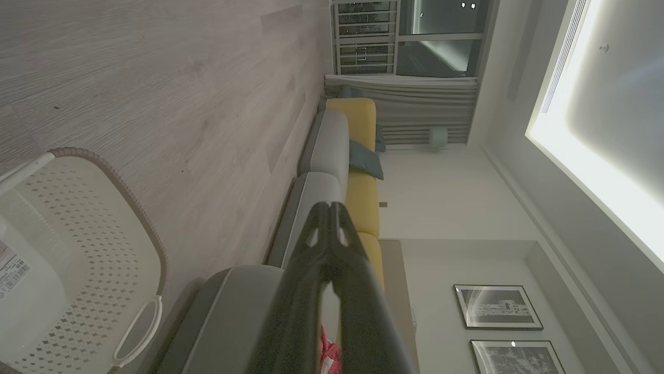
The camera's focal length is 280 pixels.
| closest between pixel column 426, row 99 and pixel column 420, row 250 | pixel column 420, row 250 |
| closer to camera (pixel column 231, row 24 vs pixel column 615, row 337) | pixel column 231, row 24 |
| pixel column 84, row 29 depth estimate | 0.49 m |
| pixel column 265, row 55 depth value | 1.49 m |
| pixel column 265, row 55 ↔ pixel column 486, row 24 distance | 3.96 m |
